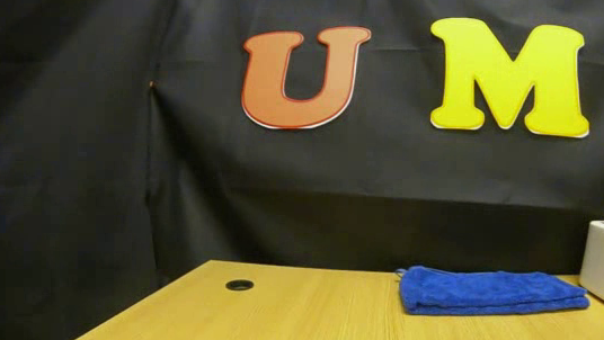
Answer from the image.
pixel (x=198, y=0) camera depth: 90 cm.
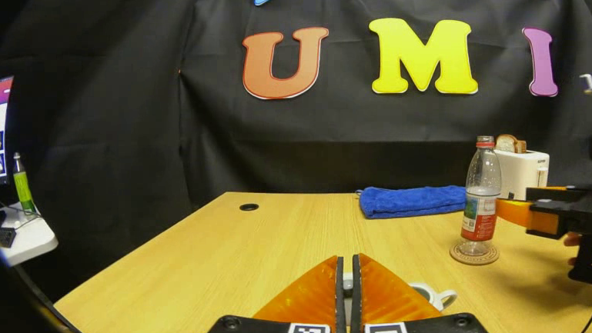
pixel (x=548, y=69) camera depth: 42 cm.
